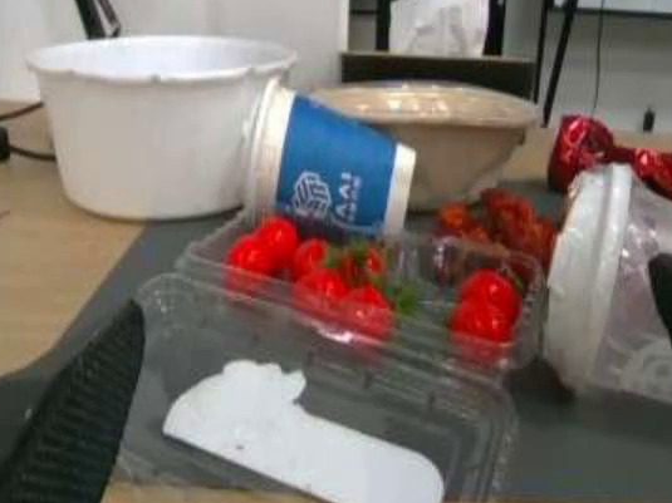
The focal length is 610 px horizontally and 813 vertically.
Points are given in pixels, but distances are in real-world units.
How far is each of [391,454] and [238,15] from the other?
1.950 ft

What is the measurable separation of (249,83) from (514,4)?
250.7 centimetres

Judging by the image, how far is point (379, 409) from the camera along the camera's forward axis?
276mm

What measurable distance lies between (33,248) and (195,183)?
0.390ft

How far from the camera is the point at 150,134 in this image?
1.467ft

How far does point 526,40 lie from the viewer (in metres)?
2.713

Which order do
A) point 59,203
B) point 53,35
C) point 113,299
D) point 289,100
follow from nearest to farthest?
point 113,299 < point 289,100 < point 59,203 < point 53,35

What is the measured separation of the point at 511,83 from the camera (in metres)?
0.705

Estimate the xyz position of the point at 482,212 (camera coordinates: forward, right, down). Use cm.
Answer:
(52.0, 12.6, -2.4)

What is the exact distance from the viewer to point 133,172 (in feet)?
1.508

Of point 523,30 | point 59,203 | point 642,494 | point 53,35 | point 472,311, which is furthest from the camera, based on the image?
point 523,30

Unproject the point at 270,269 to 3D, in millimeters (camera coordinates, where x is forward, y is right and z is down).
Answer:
(370, -38, 8)

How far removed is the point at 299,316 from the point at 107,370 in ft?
0.698

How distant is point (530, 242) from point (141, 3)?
1.973 ft

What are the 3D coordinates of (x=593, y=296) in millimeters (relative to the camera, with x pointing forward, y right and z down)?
(262, 111, 15)

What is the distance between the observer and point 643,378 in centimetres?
27.0

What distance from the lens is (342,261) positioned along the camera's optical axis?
35.2 centimetres

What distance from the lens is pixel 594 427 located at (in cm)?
28.0

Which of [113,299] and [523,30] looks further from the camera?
[523,30]

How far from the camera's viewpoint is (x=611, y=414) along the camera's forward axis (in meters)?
0.287

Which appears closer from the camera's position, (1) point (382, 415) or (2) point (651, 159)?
(1) point (382, 415)

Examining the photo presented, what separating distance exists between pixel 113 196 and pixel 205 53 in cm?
20.3

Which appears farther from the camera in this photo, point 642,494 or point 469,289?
point 469,289
